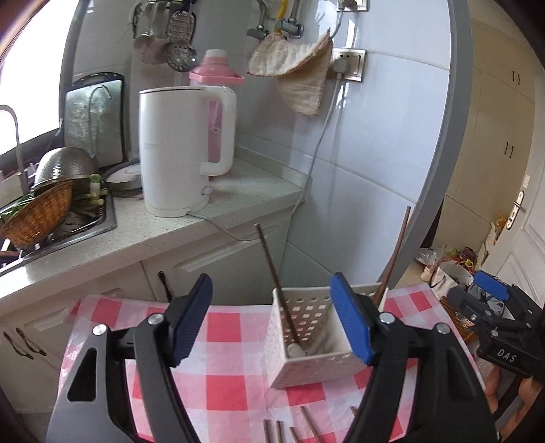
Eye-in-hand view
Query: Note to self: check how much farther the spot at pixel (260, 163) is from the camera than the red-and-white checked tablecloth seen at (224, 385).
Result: Depth difference is 45.6 cm.
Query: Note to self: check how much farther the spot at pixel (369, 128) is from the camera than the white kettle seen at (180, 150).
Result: Depth difference is 6.6 cm.
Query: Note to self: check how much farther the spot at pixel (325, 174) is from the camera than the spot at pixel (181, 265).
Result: Depth difference is 7.8 cm.
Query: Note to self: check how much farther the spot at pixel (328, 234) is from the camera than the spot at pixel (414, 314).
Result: Depth difference is 21.4 cm.
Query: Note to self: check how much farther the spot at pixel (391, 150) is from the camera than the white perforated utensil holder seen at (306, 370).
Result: Depth difference is 19.7 cm.
